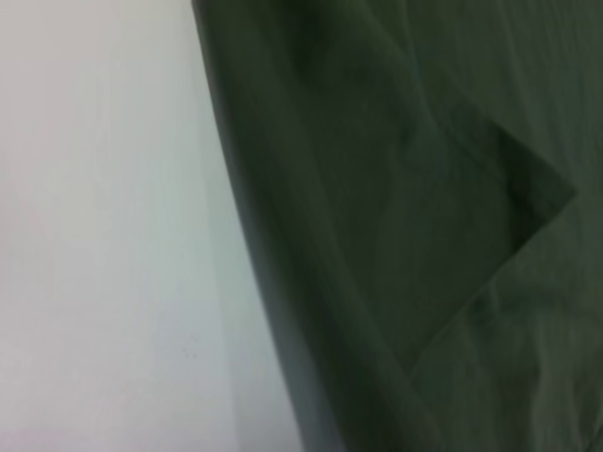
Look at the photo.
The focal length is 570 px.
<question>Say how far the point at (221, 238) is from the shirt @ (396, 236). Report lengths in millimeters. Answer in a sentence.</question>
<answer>The actual distance between the point at (221, 238) and the shirt @ (396, 236) is close to 75 millimeters.</answer>
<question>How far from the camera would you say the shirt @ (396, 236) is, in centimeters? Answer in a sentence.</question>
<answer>The depth of the shirt @ (396, 236) is 21.9 centimeters.</answer>
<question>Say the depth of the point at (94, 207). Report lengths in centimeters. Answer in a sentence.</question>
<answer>The z-distance from the camera to the point at (94, 207) is 15.3 centimeters.</answer>
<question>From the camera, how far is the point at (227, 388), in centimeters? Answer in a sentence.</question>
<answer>Seen from the camera, the point at (227, 388) lies at a depth of 17.0 centimeters.</answer>
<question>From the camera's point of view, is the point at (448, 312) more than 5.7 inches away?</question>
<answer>yes</answer>
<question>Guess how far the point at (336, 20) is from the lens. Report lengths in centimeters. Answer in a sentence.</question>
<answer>From where the picture was taken, the point at (336, 20) is about 20.8 centimeters away.</answer>
